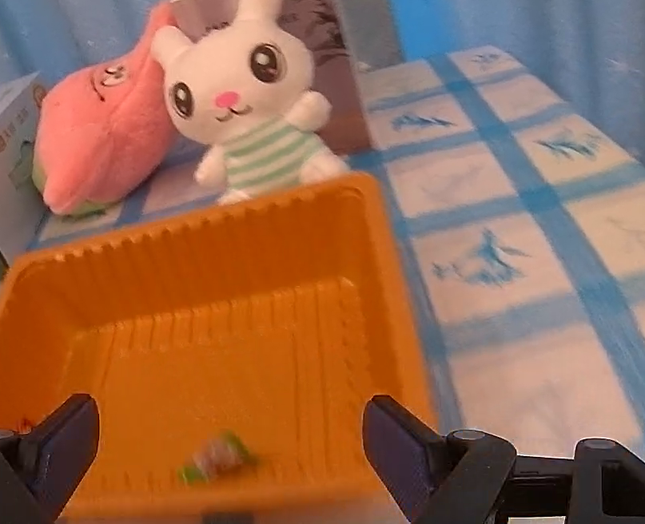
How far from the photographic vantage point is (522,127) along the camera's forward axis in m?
0.510

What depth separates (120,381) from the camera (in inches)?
15.04

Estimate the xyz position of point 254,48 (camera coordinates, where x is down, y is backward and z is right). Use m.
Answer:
(-0.157, -0.420, -0.047)

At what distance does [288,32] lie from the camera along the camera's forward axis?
1.554ft

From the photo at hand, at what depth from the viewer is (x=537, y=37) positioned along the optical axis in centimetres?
66.0

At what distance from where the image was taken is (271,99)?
430 millimetres

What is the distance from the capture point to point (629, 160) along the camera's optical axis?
0.436m

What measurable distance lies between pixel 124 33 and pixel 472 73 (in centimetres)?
46.2

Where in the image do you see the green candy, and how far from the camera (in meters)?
[220, 454], 0.311 meters

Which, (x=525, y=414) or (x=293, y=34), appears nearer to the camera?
(x=525, y=414)

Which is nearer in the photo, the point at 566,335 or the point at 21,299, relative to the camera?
the point at 566,335

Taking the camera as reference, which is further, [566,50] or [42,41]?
[42,41]

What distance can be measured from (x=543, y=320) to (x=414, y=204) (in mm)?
154

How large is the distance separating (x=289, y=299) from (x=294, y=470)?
13.0cm

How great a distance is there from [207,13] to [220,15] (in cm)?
1.2

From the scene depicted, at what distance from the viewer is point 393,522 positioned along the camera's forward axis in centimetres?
27.5

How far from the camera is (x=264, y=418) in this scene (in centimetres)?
33.7

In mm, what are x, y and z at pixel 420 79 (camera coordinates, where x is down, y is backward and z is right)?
(-201, -641, 113)
